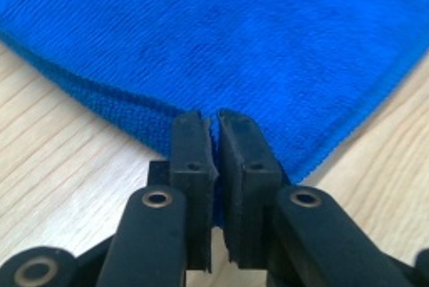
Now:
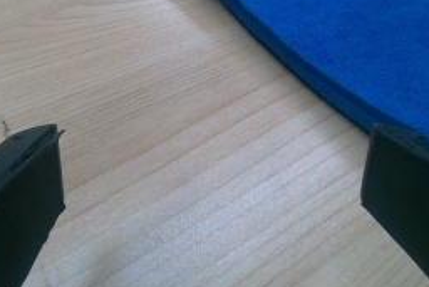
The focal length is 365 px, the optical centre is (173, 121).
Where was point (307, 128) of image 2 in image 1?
[11, 95]
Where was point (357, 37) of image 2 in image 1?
out of view
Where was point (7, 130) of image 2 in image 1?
out of view
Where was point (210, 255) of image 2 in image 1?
out of view
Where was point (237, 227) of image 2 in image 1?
out of view
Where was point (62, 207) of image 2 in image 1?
out of view
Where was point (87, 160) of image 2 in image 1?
out of view
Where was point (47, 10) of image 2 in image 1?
out of view
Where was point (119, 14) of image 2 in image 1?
out of view
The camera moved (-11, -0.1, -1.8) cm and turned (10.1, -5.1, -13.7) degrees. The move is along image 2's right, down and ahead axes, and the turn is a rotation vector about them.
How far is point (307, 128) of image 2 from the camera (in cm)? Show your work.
In image 1: (11, 95)
Lens distortion: small
With the camera's turn undone = (11, 95) rotated by (-10.1, 5.1, 13.7) degrees = (52, 126)
Parallax in x = 52 - 307 = -255 px
Pixels from centre = 52 - 173 = -121 px
Depth = (focal length × move right - pixels from centre × move ahead) / parallax = (365 × (-11) - (-121) × (-1.8)) / (-255) = (-4015 - 217.8) / (-255) = -4232.8 / (-255) = 16.6 cm
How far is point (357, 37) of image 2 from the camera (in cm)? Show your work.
In image 1: out of view, so can't triangulate
Depth ≈ 19.3 cm
